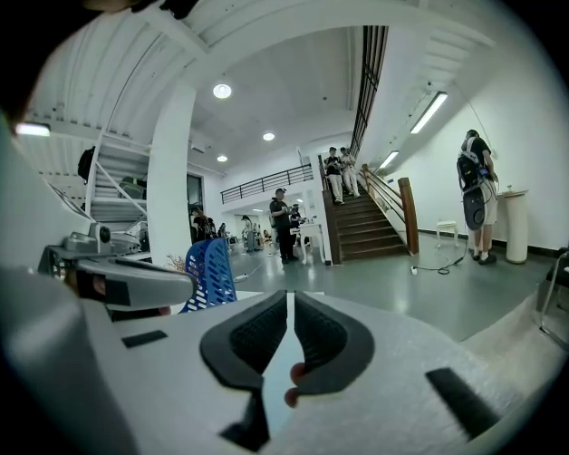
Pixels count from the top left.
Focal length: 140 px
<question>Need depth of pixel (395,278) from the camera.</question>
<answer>Looking through the camera, pixel (395,278) is about 124 centimetres away.</answer>
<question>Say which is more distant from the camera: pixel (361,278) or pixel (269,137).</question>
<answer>Of the pair pixel (361,278) and pixel (269,137), the one farther out is pixel (269,137).</answer>
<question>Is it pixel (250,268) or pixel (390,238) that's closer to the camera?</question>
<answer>In this photo, of pixel (250,268) and pixel (390,238), the one closer to the camera is pixel (390,238).</answer>
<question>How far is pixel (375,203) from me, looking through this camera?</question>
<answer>From the lens, pixel (375,203) is about 314 centimetres away.</answer>
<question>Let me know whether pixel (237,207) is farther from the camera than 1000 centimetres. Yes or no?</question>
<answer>No</answer>
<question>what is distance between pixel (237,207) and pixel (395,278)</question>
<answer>Measured in 3D, the distance from pixel (237,207) to pixel (395,278) is 755 centimetres.</answer>
